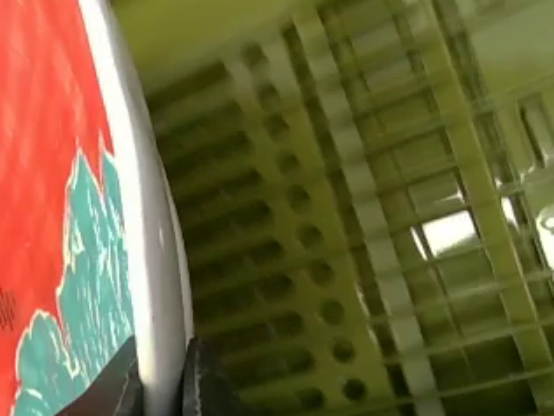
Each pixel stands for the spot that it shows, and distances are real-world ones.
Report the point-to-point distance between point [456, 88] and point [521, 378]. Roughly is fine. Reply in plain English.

Taking depth into account, point [456, 88] and point [521, 378] are 4 inches apart.

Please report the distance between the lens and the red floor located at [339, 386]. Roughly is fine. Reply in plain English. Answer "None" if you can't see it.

None

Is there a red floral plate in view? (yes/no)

yes

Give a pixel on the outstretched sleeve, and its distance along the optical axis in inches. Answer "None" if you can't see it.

None

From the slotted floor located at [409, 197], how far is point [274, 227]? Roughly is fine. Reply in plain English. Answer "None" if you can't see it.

Taking depth into account, the slotted floor located at [409, 197] and point [274, 227] are 2 inches apart.

